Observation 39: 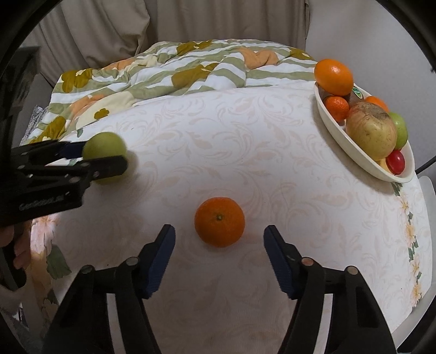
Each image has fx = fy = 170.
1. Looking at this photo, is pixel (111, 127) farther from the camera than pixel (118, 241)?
yes
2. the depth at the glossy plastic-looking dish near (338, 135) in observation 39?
0.144m
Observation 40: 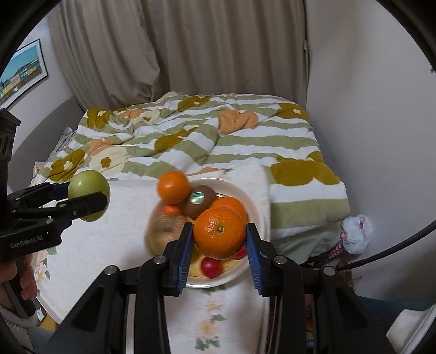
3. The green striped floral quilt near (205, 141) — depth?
0.707m
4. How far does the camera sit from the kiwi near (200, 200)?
0.275m
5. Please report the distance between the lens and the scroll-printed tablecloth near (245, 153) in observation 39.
0.166m
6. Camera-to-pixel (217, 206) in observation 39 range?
0.113m
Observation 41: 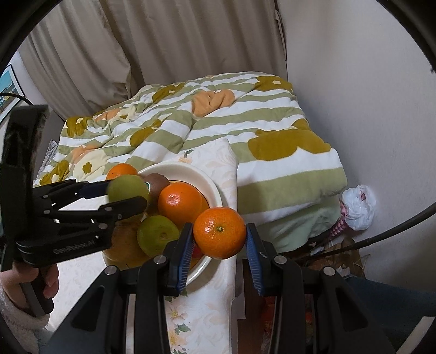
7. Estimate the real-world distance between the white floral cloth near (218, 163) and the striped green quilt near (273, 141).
0.224m
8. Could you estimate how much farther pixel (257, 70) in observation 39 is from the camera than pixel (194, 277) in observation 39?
0.467m
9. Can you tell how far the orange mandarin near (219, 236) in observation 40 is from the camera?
0.103m
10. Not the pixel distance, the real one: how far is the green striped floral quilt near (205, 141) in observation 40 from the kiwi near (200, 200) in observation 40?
0.483m
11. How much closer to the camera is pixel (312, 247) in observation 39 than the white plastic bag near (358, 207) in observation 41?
0.294m
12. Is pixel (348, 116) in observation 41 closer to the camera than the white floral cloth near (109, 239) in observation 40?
no
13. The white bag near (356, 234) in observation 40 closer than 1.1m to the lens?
yes
